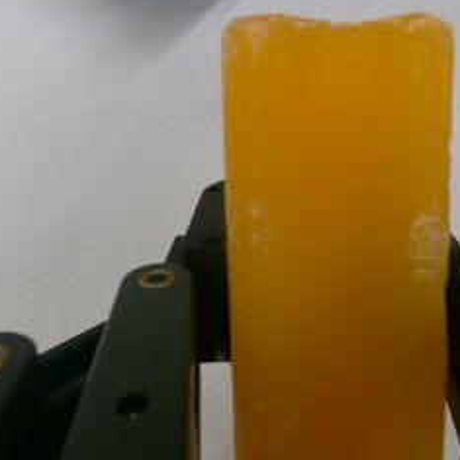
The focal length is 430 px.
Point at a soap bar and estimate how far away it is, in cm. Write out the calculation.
Position in the image: (337, 89)
Edges: (228, 236), (449, 236)
Size in pixels = 449 - 228 = 221 px
True size ≈ 3.7 cm
Depth = focal length × true size / size in pixels = 430 × 3.7 / 221 = 7.2 cm
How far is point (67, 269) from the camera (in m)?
0.188
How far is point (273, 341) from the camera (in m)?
0.072
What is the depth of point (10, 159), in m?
0.200
